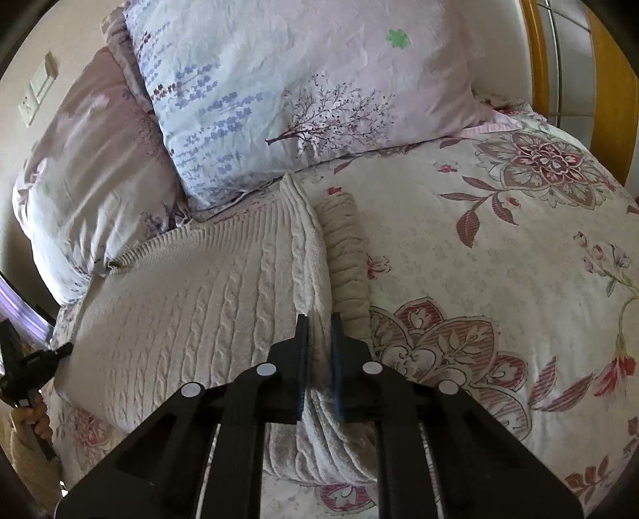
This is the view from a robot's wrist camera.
Guess how far the floral cover at pixel (499,260) is from the lens. Use metres. A rough figure will do. Leave out the unit.
Answer:
0.14
Guess how far the ribbed sleeve at pixel (346,256) is from the lens. Use metres. A rough figure will do. Leave out the unit.
Answer:
0.16
Guess how far the spot at pixel (368,402) is from the lens. Use metres. A rough figure will do. Leave out the unit.
Answer:
0.07
Guess how far the spot at pixel (398,357) is from the lens. Use metres. A rough figure will do. Leave out the unit.
Answer:
0.12
Guess how far the spot at pixel (528,279) is from the lens. Use metres. A rough figure will do. Leave out the unit.
Answer:
0.12
